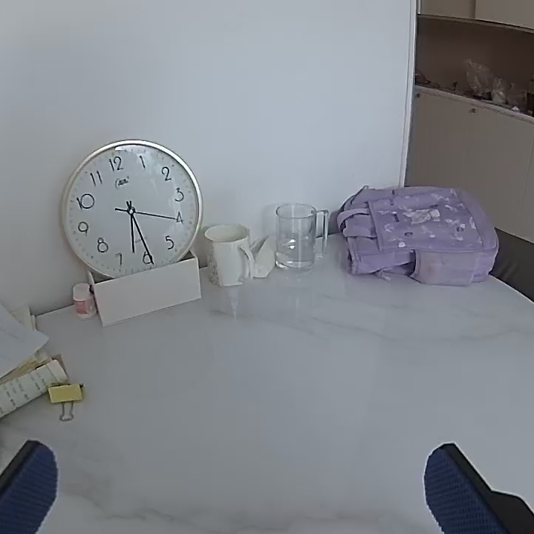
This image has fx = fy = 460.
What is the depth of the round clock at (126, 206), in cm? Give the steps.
Physical size ≈ 23.8 cm
Opposite edges: (62, 223), (198, 189)
Apparent size = √((198 − 62)² + (223 − 189)²) = 140 px
Depth = focal length × physical size ÷ apparent size = 460 × 23.8 ÷ 140 = 78.2 cm
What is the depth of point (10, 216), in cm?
66.1
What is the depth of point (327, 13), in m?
0.703
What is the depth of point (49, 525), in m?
0.478
